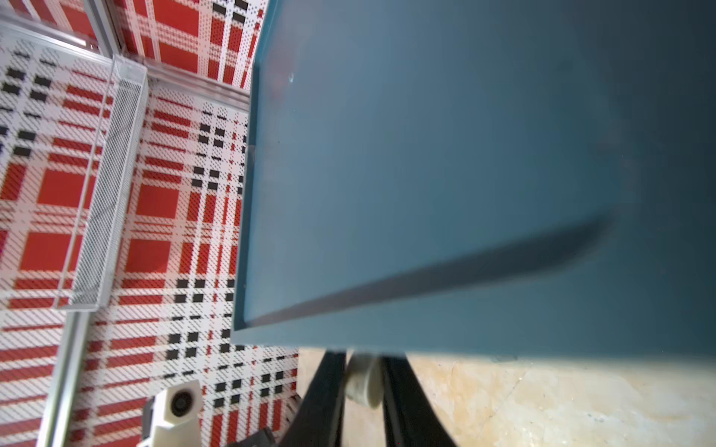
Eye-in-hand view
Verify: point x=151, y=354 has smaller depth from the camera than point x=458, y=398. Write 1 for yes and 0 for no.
0
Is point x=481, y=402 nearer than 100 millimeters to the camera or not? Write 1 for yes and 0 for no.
0
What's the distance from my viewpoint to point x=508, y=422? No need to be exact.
225 millimeters
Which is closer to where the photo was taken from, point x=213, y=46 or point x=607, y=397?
Point x=607, y=397
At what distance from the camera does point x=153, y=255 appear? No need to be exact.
554 millimeters
